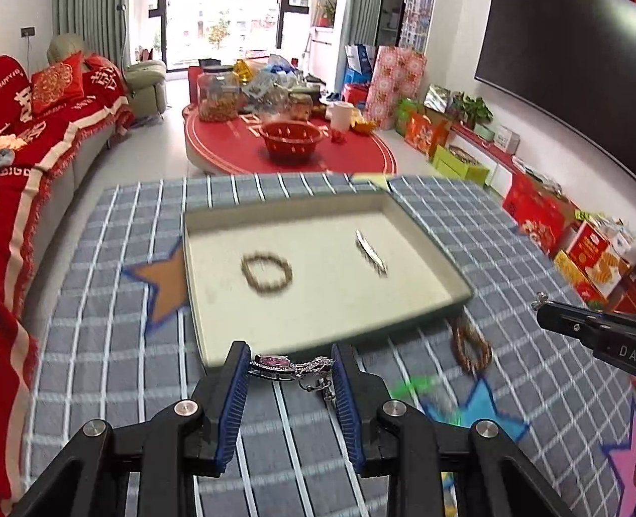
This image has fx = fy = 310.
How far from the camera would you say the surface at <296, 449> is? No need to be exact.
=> 21 cm
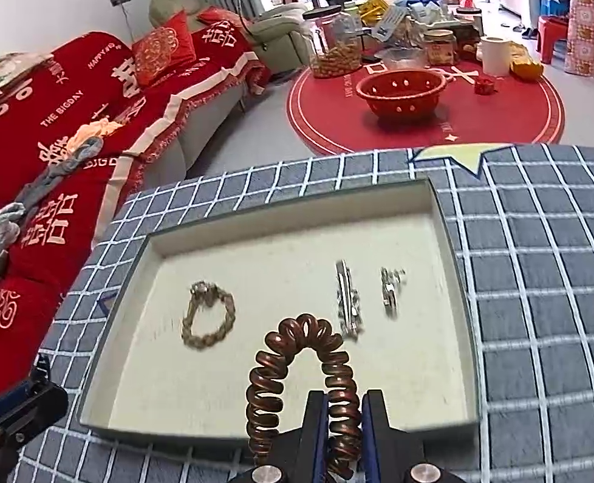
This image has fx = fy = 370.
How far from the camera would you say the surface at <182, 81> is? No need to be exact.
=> 161 cm
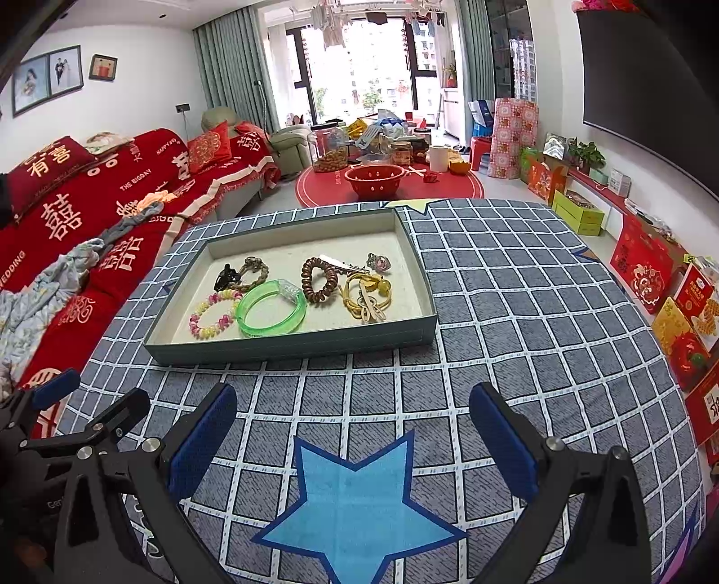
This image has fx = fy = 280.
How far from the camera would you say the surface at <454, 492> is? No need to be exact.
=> 14 cm
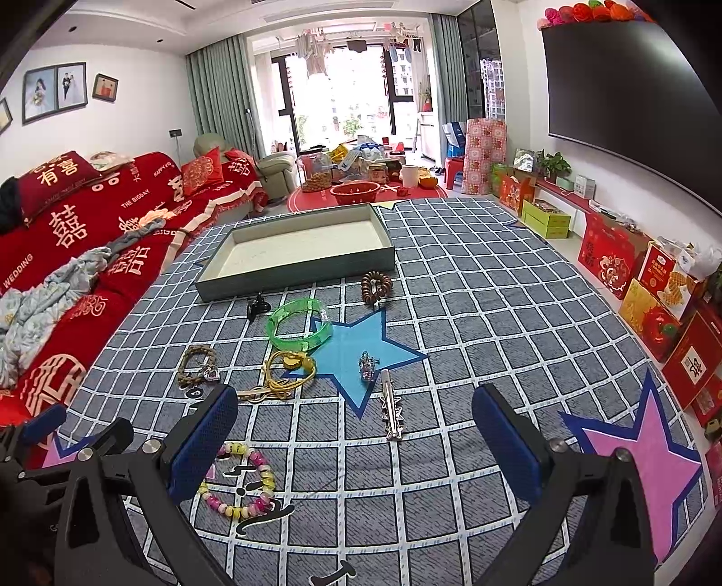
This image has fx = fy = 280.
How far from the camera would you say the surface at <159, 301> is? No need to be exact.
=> 41 cm
